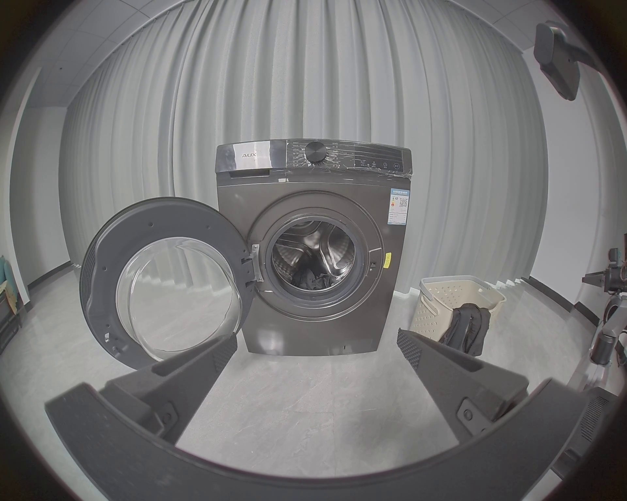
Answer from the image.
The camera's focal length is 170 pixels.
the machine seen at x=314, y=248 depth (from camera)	83.4 cm.
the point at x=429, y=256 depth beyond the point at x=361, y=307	46.0 cm.
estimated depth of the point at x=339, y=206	48.7 cm.
